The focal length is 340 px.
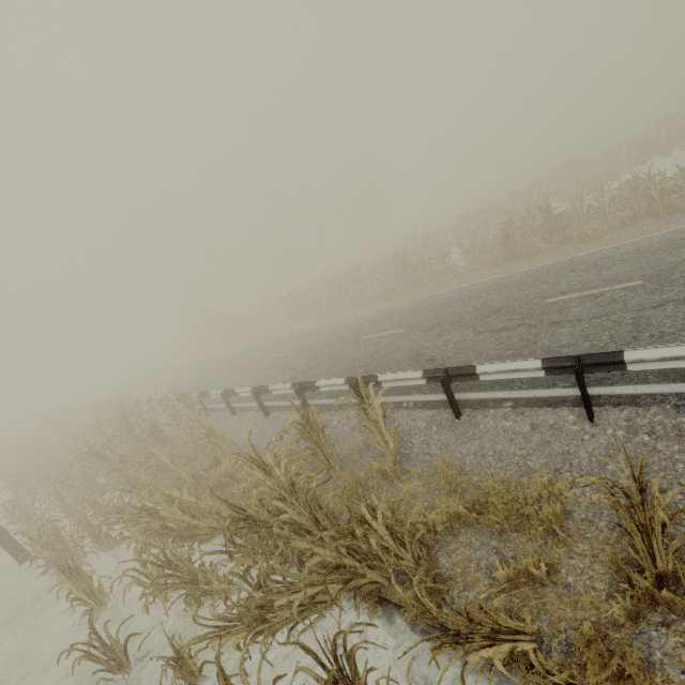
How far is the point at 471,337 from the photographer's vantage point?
833 centimetres

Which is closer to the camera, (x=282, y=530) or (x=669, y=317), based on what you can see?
(x=282, y=530)

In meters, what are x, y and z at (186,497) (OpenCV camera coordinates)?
(-2.96, 2.94, 6.51)

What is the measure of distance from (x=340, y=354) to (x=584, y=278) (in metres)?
7.13

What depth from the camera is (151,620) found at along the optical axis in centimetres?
623

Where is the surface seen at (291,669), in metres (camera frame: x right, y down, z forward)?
(-0.66, 4.21, 4.41)

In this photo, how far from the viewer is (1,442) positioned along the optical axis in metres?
29.4

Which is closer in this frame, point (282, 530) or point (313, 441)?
point (282, 530)

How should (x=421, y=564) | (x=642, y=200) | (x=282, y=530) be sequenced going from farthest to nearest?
1. (x=642, y=200)
2. (x=282, y=530)
3. (x=421, y=564)

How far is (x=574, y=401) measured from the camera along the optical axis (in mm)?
5164

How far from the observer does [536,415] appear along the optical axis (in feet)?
17.6

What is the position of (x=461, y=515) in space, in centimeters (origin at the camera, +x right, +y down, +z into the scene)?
(147, 213, 421)

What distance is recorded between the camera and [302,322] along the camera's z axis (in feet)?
72.3

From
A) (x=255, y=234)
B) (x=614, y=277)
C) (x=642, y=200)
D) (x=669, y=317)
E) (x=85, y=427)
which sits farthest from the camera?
(x=255, y=234)

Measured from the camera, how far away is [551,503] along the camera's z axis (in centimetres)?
362

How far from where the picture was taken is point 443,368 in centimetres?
605

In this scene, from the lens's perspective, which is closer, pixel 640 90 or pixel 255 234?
pixel 255 234

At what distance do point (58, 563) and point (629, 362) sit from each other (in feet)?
31.4

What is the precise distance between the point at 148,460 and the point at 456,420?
23.3ft

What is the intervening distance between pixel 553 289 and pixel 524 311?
1.22 meters

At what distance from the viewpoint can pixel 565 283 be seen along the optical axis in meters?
8.74
